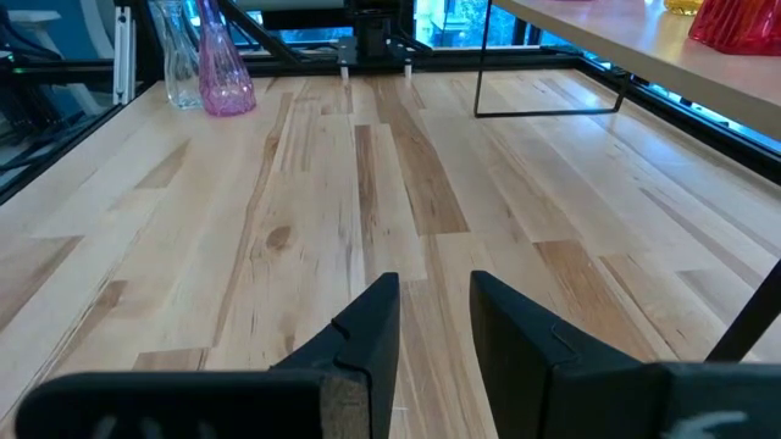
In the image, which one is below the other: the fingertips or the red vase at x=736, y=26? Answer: the fingertips
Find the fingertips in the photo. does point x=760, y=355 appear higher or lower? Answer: lower
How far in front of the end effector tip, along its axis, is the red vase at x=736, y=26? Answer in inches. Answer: 5.5
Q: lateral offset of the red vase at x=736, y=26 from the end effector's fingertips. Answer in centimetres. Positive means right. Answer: 17.2
